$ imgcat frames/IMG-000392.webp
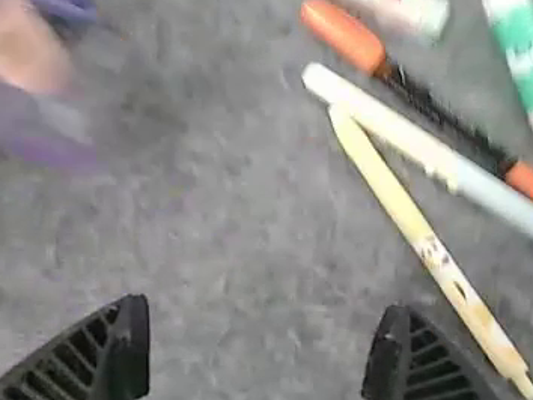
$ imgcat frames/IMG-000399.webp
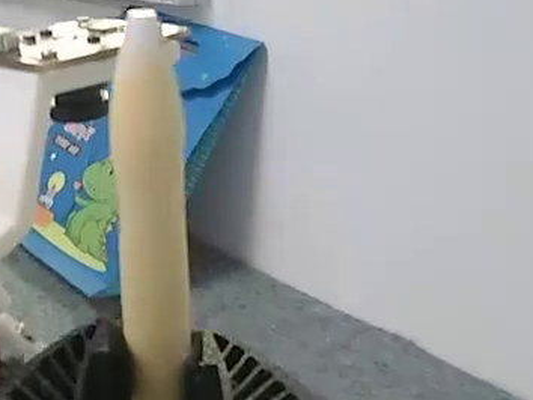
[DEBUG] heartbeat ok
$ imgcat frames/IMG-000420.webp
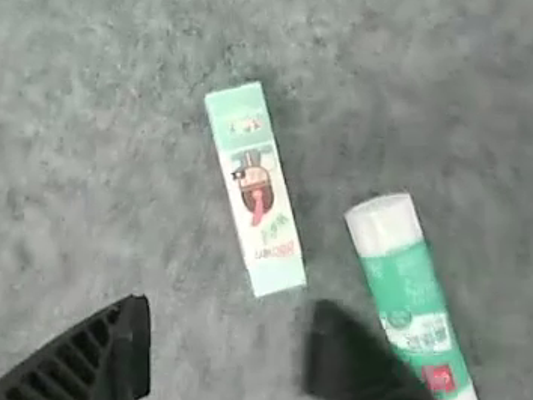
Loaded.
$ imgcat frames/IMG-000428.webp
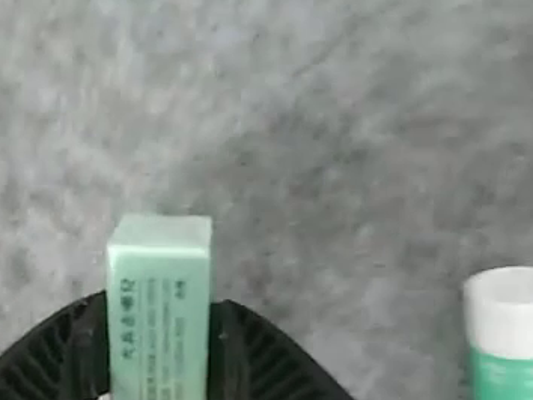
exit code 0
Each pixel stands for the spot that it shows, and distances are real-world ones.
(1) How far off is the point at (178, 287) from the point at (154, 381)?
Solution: approx. 0.7 inches
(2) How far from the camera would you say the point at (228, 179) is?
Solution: approx. 5.7 inches
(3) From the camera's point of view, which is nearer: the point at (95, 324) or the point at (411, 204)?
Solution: the point at (95, 324)
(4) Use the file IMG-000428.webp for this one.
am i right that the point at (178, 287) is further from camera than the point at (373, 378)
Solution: no
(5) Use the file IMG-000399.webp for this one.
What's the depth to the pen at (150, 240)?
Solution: approx. 4.4 inches
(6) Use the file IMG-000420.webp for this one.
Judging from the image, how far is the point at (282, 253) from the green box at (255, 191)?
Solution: approx. 0.8 inches
